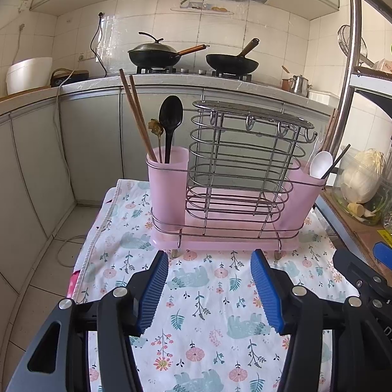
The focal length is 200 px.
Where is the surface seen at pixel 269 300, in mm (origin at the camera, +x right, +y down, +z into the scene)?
(34, 48, 77)

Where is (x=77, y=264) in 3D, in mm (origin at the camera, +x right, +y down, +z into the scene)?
(-207, 113, 278)

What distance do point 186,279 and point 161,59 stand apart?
1.106 metres

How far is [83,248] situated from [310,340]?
0.362 meters

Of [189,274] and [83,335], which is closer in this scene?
[83,335]

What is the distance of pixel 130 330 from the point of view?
0.201 feet

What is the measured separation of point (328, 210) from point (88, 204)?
1297 millimetres

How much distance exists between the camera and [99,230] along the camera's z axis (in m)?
0.339

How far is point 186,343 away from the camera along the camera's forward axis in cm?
20.0

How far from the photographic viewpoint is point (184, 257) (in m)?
0.325

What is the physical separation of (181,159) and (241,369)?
0.971 feet

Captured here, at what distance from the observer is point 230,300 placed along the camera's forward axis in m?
0.260

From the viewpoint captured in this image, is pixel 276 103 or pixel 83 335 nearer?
pixel 83 335

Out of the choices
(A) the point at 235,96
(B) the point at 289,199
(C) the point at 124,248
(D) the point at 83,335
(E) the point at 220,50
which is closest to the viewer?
(D) the point at 83,335

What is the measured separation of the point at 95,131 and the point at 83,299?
2.986ft

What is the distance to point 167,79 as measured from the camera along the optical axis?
2.536 ft

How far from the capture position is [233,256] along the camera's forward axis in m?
0.327

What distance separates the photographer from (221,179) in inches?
41.83

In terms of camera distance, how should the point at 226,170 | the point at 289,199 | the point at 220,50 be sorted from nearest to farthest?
the point at 289,199, the point at 226,170, the point at 220,50

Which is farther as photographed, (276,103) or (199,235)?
(276,103)

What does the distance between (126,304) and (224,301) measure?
0.752 feet

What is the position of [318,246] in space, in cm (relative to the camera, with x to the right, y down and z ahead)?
(26.0, 10.5, 35.2)

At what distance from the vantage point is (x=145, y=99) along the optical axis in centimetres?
82.9
